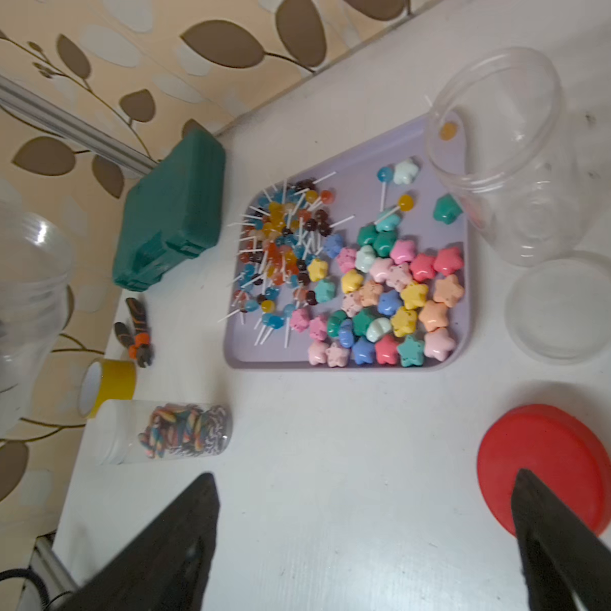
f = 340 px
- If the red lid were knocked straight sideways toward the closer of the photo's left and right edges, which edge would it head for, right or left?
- right
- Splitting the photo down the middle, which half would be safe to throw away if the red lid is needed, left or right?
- left
